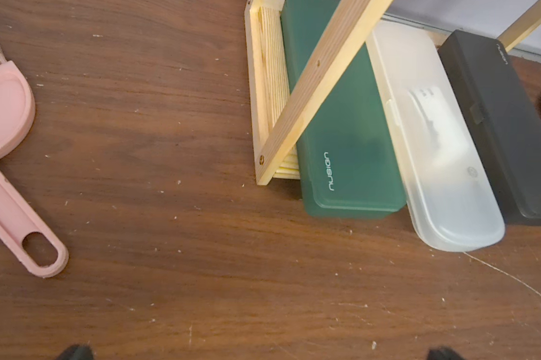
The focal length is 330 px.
With the camera held level facing south, which way from centre lies the matte black box case at <513, 135>, east or west?
Answer:
west
Would shoving the matte black box case at <513, 135> rightward bring it closer to the middle of the picture?
Answer:
no
